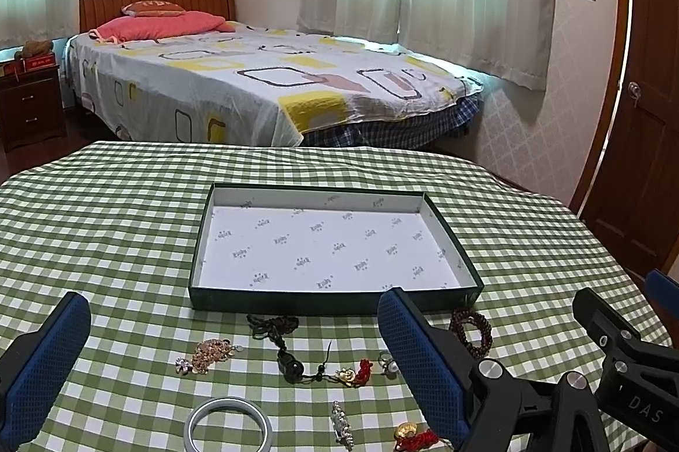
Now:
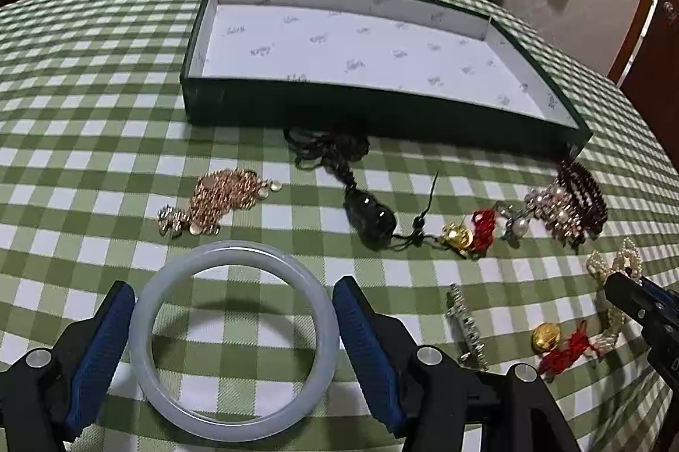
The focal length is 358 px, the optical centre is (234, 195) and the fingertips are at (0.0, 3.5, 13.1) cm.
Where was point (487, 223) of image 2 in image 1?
[365, 367]
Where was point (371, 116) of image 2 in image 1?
[300, 307]
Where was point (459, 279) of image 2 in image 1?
[342, 398]
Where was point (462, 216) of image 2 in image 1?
[353, 362]
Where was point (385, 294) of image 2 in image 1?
[294, 406]
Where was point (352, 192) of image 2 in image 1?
[281, 352]
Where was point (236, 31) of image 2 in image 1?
[225, 235]
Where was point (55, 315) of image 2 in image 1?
[118, 409]
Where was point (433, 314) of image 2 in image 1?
[323, 416]
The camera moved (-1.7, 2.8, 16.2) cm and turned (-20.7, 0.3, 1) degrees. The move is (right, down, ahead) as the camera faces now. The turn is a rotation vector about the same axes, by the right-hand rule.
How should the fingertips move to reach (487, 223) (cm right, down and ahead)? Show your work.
Same point in image 1: (365, 367)
Lens distortion: too large to triangulate
Depth by eye ≈ 15.3 cm
Right of the camera ≈ 13.3 cm
Down from the camera ≈ 1.5 cm
Offset = (right, down, depth) - fingertips = (13.3, 1.5, 15.3) - (0.0, 3.5, 13.1) = (13.3, -2.0, 2.2) cm
Between the fingers? no
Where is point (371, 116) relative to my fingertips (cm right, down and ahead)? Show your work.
Same point in image 1: (300, 307)
Lens distortion: too large to triangulate
Depth by eye ≈ 19.9 cm
Right of the camera ≈ 8.2 cm
Down from the camera ≈ -4.7 cm
Offset = (right, down, depth) - fingertips = (8.2, -4.7, 19.9) - (0.0, 3.5, 13.1) = (8.2, -8.2, 6.8) cm
Between the fingers? no
